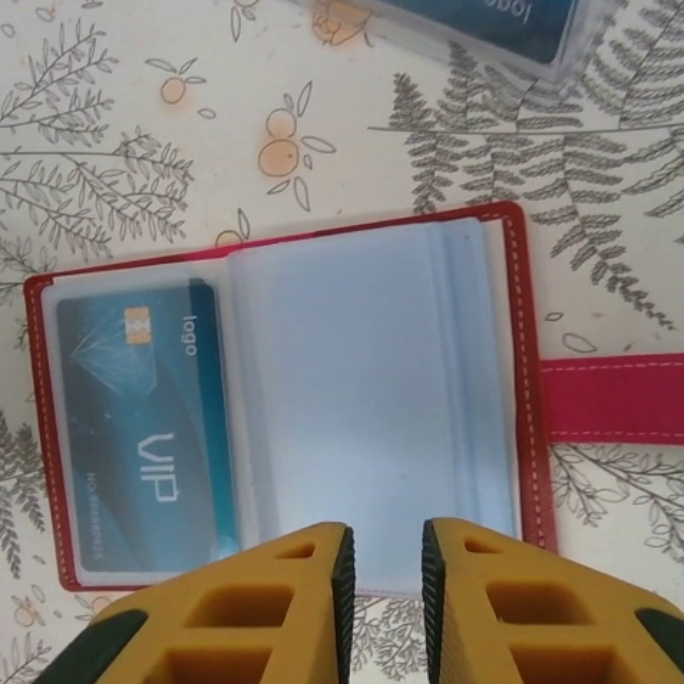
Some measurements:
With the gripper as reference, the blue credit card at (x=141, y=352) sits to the left.
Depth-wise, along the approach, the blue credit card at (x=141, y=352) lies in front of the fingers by 84 mm.
